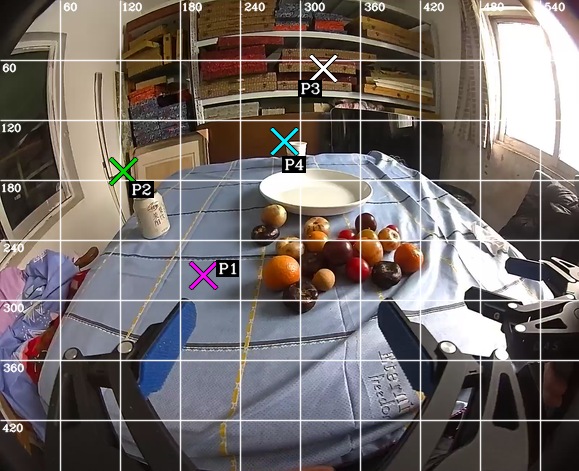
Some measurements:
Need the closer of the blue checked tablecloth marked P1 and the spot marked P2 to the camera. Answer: blue checked tablecloth marked P1
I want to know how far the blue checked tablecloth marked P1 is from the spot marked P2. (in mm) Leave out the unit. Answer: 1607
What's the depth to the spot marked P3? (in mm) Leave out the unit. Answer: 1177
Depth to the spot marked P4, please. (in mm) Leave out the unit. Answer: 1448
